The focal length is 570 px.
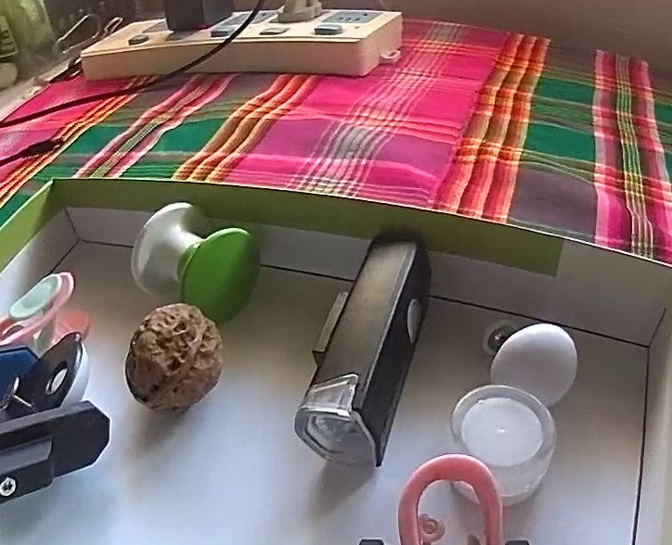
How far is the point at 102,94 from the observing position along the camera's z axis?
403 mm

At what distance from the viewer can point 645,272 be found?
14.8cm

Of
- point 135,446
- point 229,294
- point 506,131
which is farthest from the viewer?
point 506,131

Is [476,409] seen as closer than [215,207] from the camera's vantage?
Yes

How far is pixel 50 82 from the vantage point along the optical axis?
0.474 m

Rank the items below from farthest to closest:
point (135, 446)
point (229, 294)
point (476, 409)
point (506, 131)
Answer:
point (506, 131)
point (229, 294)
point (135, 446)
point (476, 409)

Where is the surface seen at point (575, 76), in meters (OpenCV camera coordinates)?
(0.153, -0.142, 0.351)

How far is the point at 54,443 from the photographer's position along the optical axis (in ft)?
0.442

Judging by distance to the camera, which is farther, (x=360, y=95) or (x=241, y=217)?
(x=360, y=95)

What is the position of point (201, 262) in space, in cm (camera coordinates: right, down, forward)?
(-4.1, -0.4, 17.2)

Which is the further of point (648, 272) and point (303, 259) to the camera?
point (303, 259)

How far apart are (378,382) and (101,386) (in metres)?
0.098

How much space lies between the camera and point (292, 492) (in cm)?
14.2

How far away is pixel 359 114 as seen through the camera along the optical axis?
307 millimetres

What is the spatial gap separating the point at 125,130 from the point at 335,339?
0.257 meters

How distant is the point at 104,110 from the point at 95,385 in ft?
0.867

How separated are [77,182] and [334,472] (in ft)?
0.521

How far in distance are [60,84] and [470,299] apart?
1.459 feet

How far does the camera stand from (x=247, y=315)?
193mm

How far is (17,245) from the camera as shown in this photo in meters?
0.210

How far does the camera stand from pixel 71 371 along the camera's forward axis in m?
0.150

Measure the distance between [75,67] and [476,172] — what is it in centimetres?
42.8

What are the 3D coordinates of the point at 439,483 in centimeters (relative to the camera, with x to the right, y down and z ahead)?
(2.6, 5.4, 13.7)
